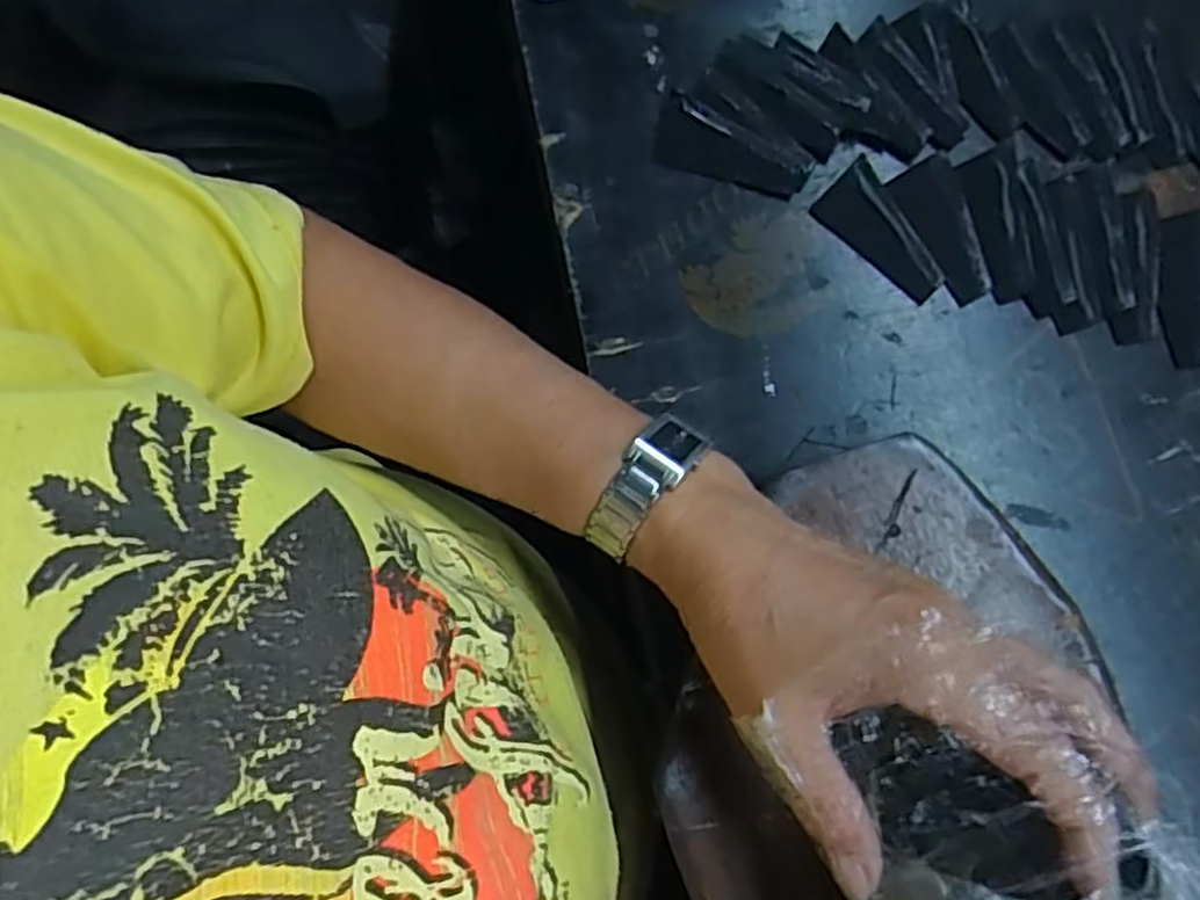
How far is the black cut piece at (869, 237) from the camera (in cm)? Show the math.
Edges: (833, 182), (942, 285)
Real span ≈ 6.6 cm
Span in pixels = √((942 − 833)² + (285 − 182)²) = 150 px
Focal length ≈ 790 px
Depth = focal length × real span / span in pixels = 790 × 6.6 / 150 = 34.8 cm
